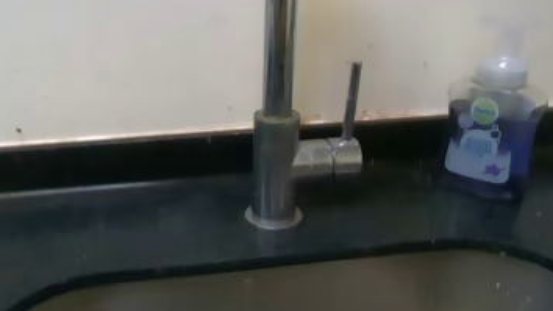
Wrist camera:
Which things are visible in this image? A faucet, a pump bottle, a dark countertop, part of a sink and a pale wall are visible.
camera-to-surface at (x=403, y=22) minus camera-to-faucet located at (x=281, y=57)? 130 millimeters
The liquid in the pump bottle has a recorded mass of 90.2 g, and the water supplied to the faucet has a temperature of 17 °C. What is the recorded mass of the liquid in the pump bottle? 90.2 g
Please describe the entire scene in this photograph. A metallic faucet with a side lever is mounted on a dark countertop behind a sink. A pump bottle containing dark purple-blue liquid stands to the right of the faucet. A pale wall forms the background.
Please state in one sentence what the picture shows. The picture shows a sink area with a metallic faucet on a dark countertop and a pump bottle of dark purple-blue liquid beside it.
Is the surface at (x=203, y=27) at less than 900 millimeters from the camera? Reply YES or NO. YES
Along the viewing direction, how far away is the surface at (x=358, y=297)? 440 millimeters
What distance is the soap bottle located at (x=491, y=124) from the camera at? 489 millimeters
